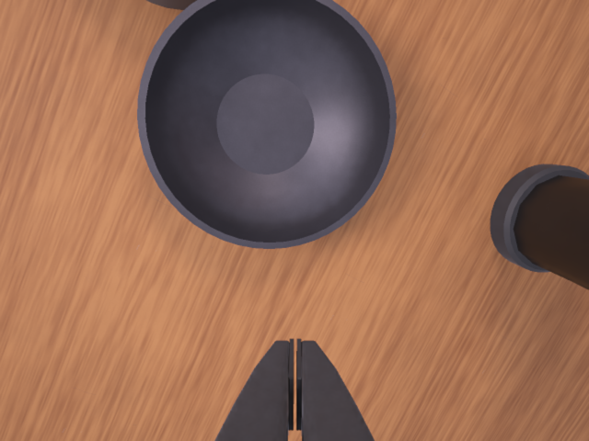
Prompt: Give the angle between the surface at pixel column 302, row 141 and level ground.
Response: 0°.

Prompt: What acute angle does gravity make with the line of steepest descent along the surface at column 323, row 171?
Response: 56°.

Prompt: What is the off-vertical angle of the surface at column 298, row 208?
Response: 47°.

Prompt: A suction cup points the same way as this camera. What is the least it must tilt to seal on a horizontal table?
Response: 17°.

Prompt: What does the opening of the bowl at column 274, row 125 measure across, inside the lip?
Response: 14.6 centimeters.

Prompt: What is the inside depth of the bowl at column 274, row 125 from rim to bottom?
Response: 4.6 centimeters.

